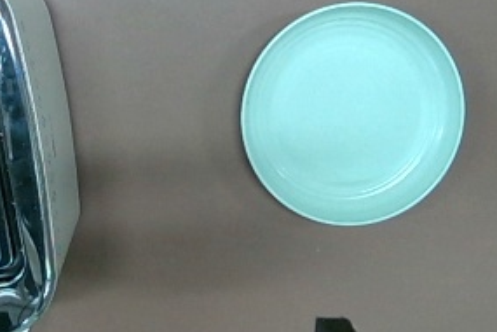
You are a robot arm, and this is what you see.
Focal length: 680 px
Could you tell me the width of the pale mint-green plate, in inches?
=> About 7.7 in.
